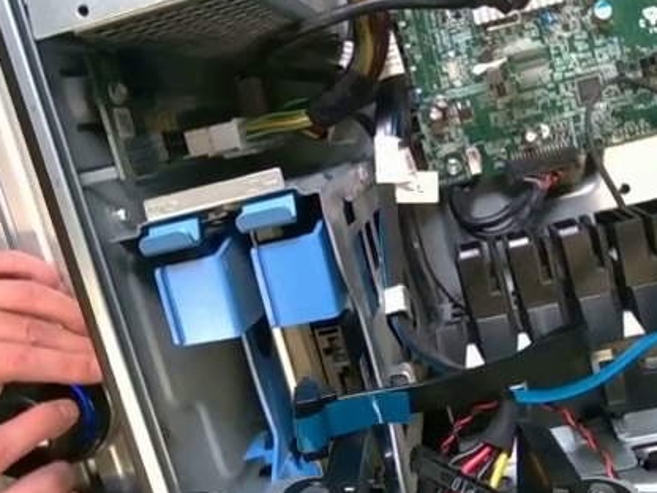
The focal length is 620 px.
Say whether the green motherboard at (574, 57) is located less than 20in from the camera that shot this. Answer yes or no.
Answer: Yes
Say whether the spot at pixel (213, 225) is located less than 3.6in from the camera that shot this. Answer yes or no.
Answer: No
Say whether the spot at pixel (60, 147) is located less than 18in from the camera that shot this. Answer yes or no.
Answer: Yes
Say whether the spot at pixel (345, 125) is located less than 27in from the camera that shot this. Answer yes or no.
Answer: Yes
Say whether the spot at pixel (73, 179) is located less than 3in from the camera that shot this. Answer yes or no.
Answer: No
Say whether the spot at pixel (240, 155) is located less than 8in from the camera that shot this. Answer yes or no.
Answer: No
